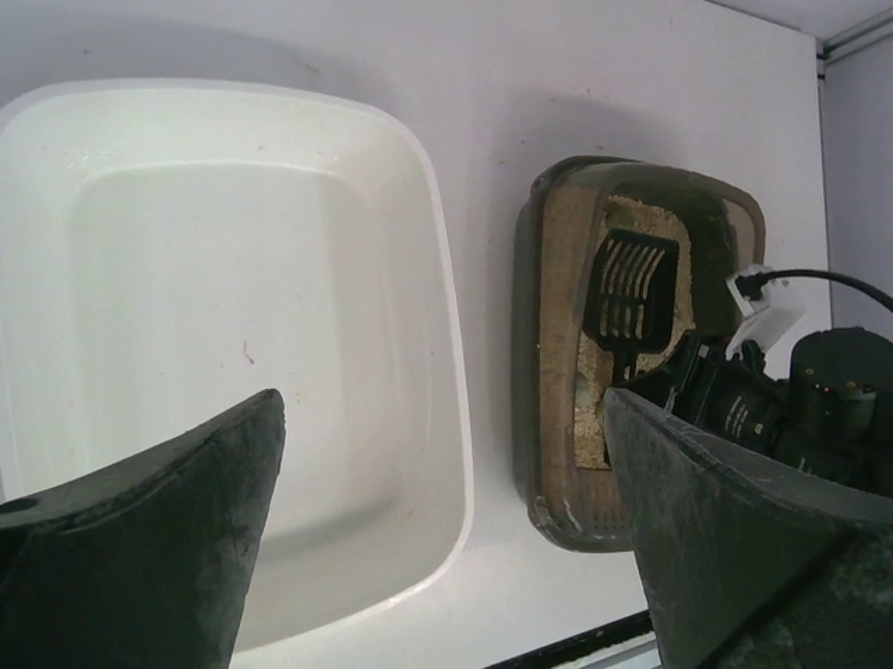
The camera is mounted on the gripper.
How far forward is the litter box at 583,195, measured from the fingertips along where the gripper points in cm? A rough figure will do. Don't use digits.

twenty-nine centimetres

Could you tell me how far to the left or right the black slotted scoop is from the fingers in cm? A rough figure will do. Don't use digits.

right by eighteen centimetres

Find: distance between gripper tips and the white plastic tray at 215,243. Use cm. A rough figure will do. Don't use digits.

thirty-two centimetres

